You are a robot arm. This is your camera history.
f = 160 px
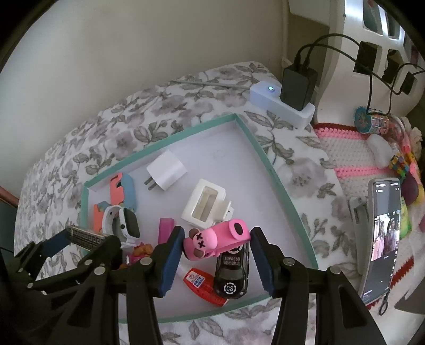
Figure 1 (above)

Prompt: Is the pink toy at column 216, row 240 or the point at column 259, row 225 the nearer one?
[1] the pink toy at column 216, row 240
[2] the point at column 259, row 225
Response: [1] the pink toy at column 216, row 240

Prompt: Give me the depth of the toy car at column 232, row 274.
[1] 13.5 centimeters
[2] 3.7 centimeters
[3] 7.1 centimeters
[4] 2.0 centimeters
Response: [1] 13.5 centimeters

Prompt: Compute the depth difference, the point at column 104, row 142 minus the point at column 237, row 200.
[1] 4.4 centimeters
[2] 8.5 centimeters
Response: [2] 8.5 centimeters

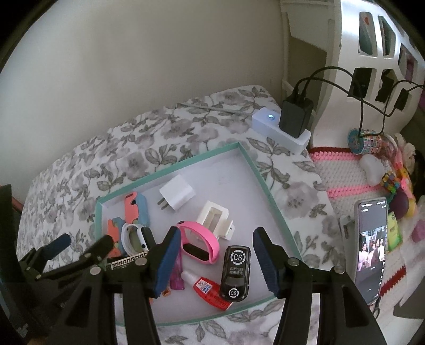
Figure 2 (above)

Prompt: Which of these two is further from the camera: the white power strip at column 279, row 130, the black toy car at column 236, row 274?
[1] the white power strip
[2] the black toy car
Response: [1] the white power strip

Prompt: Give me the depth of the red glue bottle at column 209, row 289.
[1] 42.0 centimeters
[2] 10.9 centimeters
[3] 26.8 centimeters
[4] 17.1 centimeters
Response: [4] 17.1 centimeters

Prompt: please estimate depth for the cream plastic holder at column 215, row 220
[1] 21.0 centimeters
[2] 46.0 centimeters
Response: [1] 21.0 centimeters

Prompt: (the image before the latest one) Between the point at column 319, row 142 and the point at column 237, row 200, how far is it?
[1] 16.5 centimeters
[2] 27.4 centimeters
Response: [1] 16.5 centimeters

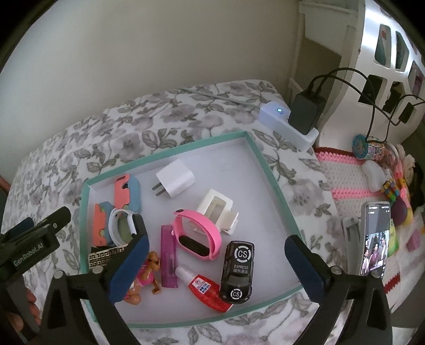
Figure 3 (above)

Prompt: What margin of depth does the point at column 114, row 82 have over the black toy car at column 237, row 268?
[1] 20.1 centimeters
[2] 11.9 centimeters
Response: [1] 20.1 centimeters

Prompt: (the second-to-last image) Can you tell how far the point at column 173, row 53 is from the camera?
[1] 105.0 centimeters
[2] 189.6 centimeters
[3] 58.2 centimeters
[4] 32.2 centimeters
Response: [4] 32.2 centimeters

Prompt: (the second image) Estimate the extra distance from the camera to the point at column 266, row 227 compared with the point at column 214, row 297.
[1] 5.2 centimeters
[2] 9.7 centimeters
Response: [1] 5.2 centimeters

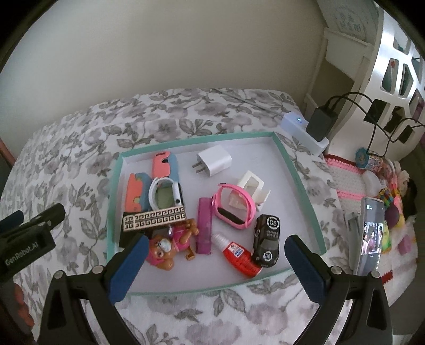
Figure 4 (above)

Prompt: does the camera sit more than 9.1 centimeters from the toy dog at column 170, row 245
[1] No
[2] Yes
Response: [2] Yes

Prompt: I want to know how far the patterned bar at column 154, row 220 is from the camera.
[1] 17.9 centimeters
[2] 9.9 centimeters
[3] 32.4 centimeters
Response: [1] 17.9 centimeters

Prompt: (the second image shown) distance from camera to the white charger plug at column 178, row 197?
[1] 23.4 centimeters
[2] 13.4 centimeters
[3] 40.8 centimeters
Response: [1] 23.4 centimeters

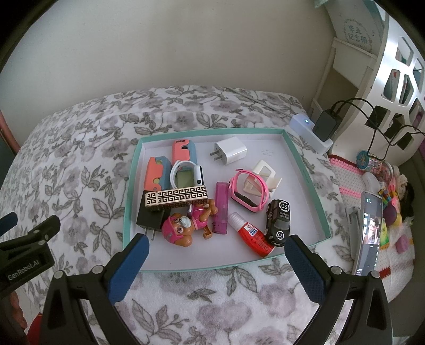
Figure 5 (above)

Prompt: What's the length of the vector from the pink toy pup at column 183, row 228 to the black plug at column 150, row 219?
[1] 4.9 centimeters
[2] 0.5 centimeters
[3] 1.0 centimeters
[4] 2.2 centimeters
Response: [1] 4.9 centimeters

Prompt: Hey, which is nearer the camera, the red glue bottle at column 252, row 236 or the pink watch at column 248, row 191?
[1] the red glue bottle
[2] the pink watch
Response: [1] the red glue bottle

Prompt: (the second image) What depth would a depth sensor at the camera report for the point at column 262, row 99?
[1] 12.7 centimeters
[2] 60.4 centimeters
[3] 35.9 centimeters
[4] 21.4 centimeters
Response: [3] 35.9 centimeters

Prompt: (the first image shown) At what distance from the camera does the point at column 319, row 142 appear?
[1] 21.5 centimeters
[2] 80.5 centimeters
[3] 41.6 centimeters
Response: [1] 21.5 centimeters

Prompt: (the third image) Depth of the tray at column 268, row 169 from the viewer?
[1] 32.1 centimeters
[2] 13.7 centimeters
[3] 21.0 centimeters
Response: [3] 21.0 centimeters

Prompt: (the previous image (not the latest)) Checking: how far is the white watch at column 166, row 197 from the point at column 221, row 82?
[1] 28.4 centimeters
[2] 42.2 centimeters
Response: [2] 42.2 centimeters

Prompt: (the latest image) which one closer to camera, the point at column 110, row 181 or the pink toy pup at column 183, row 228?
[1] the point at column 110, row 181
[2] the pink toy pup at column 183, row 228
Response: [2] the pink toy pup at column 183, row 228

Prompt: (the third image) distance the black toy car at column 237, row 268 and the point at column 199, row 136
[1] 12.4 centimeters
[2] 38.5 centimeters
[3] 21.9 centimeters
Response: [3] 21.9 centimeters

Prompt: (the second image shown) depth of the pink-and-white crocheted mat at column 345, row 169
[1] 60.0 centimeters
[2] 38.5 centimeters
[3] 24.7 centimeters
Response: [3] 24.7 centimeters

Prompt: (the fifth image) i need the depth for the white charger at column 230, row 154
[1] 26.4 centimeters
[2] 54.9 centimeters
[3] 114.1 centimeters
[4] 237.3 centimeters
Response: [1] 26.4 centimeters

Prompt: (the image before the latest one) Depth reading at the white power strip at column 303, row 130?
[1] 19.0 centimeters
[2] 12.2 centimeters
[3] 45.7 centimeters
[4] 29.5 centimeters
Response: [4] 29.5 centimeters

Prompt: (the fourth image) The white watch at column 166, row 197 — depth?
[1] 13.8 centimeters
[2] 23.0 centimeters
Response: [2] 23.0 centimeters

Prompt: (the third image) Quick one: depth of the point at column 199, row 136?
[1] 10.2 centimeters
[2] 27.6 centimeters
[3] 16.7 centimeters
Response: [2] 27.6 centimeters

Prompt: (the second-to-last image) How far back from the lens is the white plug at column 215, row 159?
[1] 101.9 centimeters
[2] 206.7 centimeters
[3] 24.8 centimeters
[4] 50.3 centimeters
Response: [3] 24.8 centimeters

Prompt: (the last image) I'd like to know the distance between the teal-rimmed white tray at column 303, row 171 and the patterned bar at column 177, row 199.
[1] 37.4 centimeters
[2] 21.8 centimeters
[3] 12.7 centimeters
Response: [2] 21.8 centimeters

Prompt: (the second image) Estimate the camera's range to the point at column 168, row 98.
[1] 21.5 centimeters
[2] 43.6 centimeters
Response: [2] 43.6 centimeters

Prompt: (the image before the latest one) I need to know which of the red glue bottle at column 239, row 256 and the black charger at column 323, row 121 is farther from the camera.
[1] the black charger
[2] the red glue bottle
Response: [1] the black charger

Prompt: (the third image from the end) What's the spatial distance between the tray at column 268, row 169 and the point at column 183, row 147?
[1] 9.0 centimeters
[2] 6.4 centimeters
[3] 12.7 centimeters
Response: [3] 12.7 centimeters

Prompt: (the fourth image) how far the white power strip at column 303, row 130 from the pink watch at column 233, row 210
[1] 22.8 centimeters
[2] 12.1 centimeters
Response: [1] 22.8 centimeters

